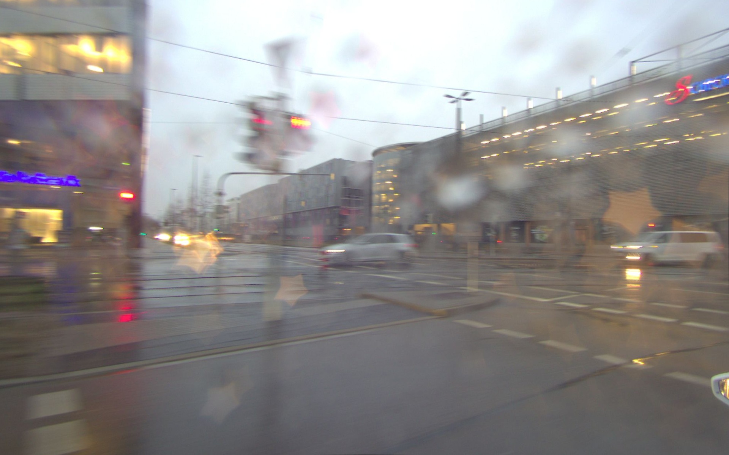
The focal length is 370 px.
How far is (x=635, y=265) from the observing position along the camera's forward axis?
21.0m

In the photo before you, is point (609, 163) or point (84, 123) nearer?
point (84, 123)

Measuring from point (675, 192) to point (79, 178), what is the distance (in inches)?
2497

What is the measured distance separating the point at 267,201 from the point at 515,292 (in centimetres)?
613

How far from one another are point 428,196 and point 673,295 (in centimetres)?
2265

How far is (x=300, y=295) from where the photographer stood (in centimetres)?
1157

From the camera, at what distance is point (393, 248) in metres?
17.3

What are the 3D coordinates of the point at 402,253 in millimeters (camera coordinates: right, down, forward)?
(1631, 1029, 17471)

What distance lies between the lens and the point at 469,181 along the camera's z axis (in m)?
76.5

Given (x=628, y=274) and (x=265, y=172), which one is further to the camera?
(x=628, y=274)

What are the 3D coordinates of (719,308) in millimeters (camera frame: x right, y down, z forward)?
(6815, 1461, 7233)

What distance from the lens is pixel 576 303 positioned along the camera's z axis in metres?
7.61

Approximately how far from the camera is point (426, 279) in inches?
437

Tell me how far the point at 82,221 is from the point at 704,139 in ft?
218

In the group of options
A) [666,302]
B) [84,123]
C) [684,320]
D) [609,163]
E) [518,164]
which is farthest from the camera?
[518,164]

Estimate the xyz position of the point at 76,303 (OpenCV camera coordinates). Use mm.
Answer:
(-5231, 1267, 6726)

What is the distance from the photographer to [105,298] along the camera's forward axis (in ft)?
24.3

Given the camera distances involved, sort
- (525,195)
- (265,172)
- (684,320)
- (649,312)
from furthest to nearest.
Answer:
(525,195) > (649,312) > (684,320) > (265,172)

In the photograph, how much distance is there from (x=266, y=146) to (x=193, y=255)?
15893mm

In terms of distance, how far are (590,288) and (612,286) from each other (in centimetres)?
127

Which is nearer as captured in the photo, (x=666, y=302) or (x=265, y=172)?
(x=265, y=172)

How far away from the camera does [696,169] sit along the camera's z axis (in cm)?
4555

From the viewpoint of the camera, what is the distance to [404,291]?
8047mm
